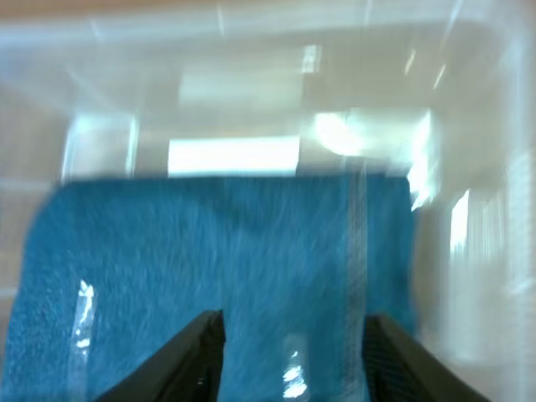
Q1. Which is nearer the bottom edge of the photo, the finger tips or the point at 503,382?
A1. the point at 503,382

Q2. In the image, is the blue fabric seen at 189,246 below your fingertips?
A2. no

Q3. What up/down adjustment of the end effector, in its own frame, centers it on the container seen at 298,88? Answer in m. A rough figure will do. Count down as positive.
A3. -0.03

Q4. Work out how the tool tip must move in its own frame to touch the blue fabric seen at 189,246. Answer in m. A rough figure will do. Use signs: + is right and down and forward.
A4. (-0.07, 0.06, 0.14)

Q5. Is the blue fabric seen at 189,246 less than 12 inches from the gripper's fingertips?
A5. yes

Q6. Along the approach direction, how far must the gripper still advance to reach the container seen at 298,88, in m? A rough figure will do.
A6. 0.22

